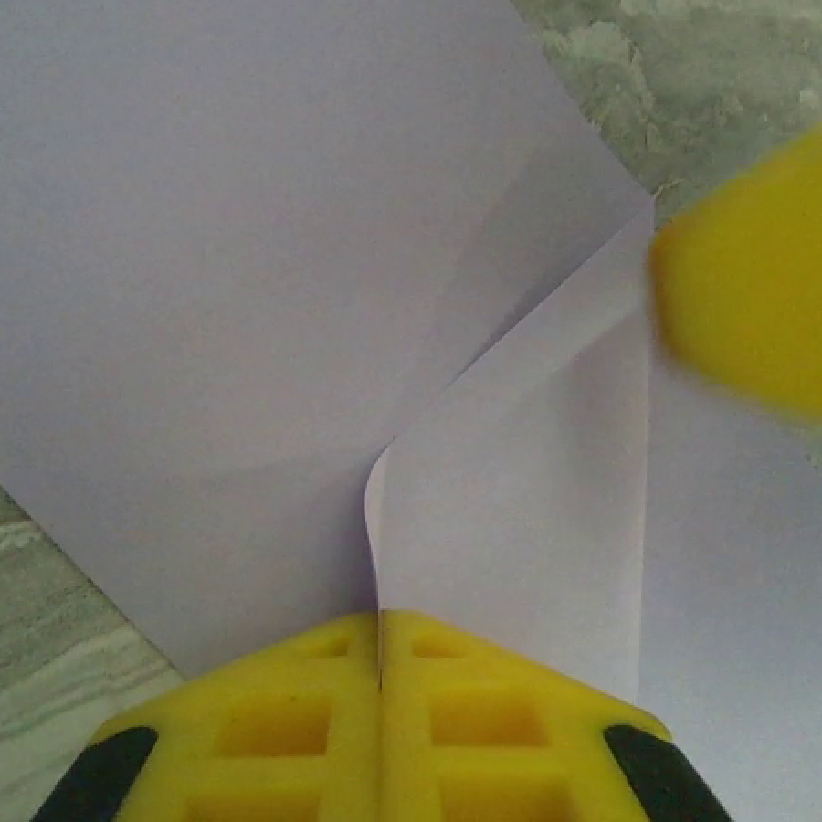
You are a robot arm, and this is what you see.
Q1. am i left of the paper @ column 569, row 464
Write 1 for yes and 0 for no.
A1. 1

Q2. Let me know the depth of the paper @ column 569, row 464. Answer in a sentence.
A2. The camera is 10.9 cm from the paper @ column 569, row 464.

